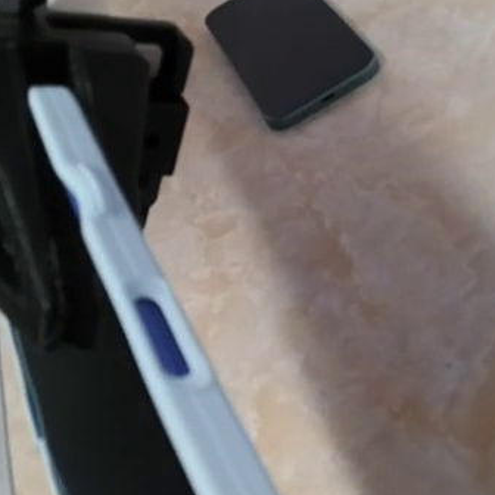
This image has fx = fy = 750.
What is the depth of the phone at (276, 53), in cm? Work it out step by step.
Actual size: about 7.0 cm
Endpoints: (240, 76), (339, 15)
Size in the image = sqrt((339 - 240)^2 + (76 - 15)^2) = 116 px
Distance from the camera = focal length * actual size / size in the image = 750 * 7.0 / 116 = 45.3 cm
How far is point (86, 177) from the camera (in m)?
0.149
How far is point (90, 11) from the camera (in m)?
0.211
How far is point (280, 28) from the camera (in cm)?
45.2
